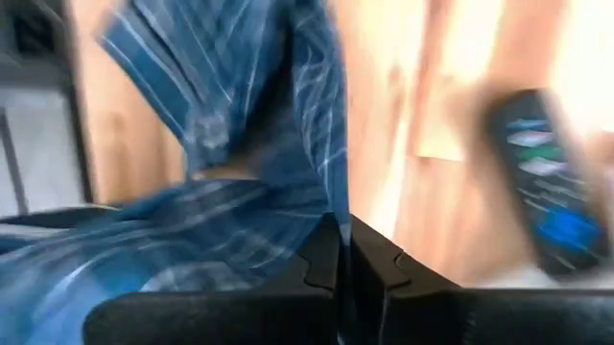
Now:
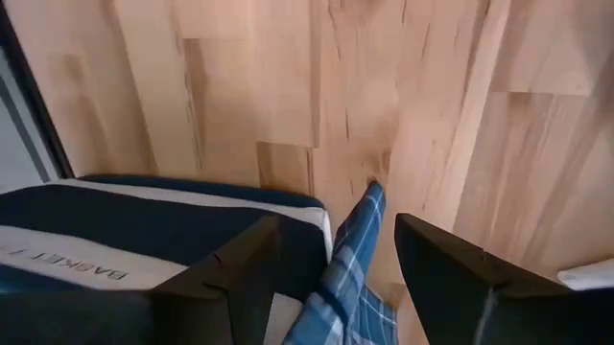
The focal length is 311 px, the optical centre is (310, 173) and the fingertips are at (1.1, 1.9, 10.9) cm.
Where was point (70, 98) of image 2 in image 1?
[111, 144]
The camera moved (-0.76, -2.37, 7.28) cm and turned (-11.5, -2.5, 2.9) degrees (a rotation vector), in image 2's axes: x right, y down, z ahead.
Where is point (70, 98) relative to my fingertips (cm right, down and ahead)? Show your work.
Match in image 1: (111, 144)
Lens distortion: small
Corrected for the turn = (111, 144) rotated by (11.5, 2.5, -2.9) degrees = (120, 91)
Parallax in x = 120 − 70 = 50 px
Pixels from centre = 120 − 310 = -190 px
Depth = (focal length × move right − pixels from centre × move ahead) ÷ parallax = (311 × (-0.76) − (-190) × 7.28) ÷ 50 = (-236.36 − (-1383.2)) ÷ 50 = 1146.84 ÷ 50 = 22.9 cm
Right of the camera ≈ -18.0 cm
Down from the camera ≈ -5.6 cm
Offset = (right, down, depth) − fingertips = (-18.0, -5.6, 22.9) − (1.1, 1.9, 10.9) = (-19.1, -7.5, 12.0) cm
If I closed now, would that point be between the fingertips? no
